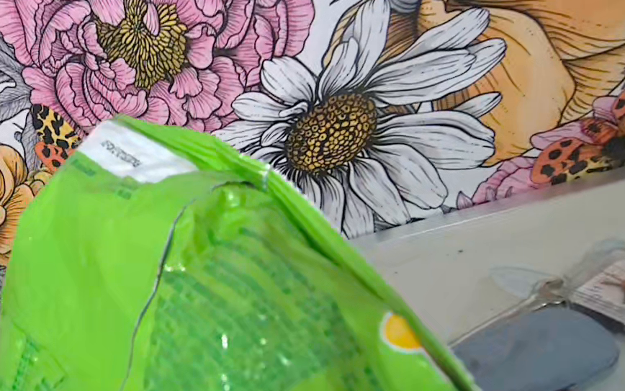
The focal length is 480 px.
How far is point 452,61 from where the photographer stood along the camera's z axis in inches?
21.78

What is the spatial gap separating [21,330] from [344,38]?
456mm

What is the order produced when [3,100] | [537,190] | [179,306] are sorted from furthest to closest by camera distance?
1. [537,190]
2. [3,100]
3. [179,306]

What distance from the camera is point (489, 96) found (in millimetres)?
577

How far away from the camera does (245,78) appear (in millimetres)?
540

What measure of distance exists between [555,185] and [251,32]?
14.45 inches

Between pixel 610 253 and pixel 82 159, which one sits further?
pixel 610 253

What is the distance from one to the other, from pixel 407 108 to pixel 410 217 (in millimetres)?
137

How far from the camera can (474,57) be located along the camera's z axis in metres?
0.553

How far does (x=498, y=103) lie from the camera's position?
58.2 cm

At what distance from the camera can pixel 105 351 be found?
109 mm

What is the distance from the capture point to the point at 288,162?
596mm

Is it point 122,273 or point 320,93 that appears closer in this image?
point 122,273

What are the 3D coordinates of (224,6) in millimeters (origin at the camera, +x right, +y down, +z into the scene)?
(-92, -178, 500)

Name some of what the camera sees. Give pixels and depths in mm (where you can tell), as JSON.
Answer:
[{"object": "large green snack packet", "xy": [190, 339]}, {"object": "grey-blue oblong case", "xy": [541, 356], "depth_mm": 419}]

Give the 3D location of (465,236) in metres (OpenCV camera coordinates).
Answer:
(0.148, 0.044, 0.584)

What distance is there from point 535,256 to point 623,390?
0.139m

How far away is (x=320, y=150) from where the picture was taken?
0.593 meters
